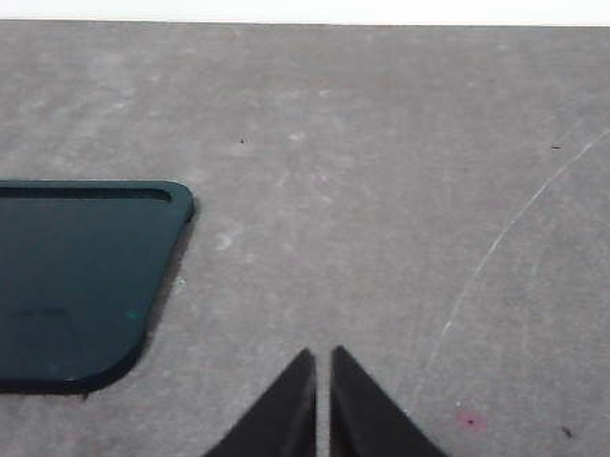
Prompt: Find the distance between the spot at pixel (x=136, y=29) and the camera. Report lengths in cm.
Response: 67.2 centimeters

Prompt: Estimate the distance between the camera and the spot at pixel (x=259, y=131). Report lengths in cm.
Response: 47.1 centimeters

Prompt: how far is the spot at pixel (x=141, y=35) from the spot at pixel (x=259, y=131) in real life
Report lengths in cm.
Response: 26.6 centimeters

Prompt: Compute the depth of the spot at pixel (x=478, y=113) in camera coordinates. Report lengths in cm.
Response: 49.2 centimeters

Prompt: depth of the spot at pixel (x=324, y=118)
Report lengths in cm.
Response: 48.8 centimeters

